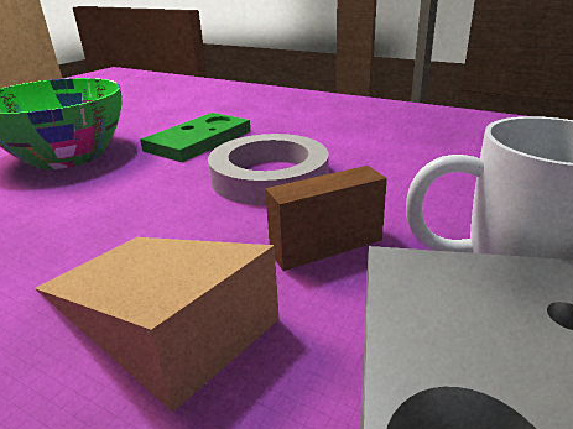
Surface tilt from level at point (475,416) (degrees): 90 degrees
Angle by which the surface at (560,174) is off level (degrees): 90 degrees
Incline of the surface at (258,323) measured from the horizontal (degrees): 90 degrees
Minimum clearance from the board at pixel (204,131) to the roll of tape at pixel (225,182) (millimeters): 45 mm
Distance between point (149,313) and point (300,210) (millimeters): 114 mm
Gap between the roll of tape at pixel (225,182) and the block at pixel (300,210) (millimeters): 60 mm
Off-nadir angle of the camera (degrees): 59 degrees
